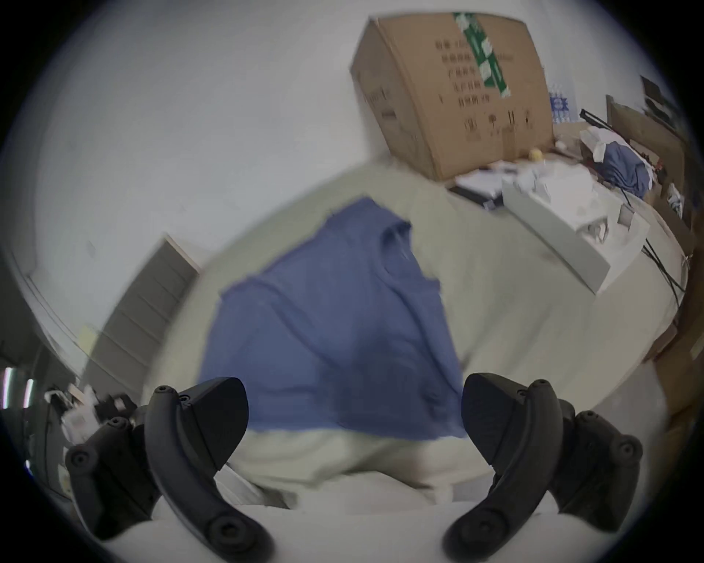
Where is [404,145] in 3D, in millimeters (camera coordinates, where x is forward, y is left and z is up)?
(642, -195, 500)

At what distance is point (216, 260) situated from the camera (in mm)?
1203

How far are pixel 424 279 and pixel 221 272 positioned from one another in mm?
994

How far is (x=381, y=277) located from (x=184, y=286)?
4.566 feet

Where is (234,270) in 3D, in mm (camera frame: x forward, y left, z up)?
(829, 516, 50)

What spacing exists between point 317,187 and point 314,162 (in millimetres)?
139

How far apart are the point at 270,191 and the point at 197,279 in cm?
79.8

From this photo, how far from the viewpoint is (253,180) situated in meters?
0.99

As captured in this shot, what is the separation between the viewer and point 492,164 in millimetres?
467

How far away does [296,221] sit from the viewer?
828 mm

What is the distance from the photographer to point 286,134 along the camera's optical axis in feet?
2.80

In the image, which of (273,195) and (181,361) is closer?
(181,361)

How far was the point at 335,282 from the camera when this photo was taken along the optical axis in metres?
0.41

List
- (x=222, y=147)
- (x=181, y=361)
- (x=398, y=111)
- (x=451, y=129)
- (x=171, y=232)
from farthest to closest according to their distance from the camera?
(x=171, y=232) → (x=222, y=147) → (x=181, y=361) → (x=398, y=111) → (x=451, y=129)

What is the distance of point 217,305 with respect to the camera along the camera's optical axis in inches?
26.06

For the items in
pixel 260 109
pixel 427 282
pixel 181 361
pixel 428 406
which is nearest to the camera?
pixel 428 406

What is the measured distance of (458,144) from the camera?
44.0 cm

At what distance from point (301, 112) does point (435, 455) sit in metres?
1.25

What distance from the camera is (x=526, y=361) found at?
0.605 ft

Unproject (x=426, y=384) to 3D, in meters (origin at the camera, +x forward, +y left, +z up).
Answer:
(0.221, -0.090, -0.123)

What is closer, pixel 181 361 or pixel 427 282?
pixel 427 282

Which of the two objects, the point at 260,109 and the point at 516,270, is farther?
the point at 260,109

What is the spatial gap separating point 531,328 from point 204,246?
64.48 inches
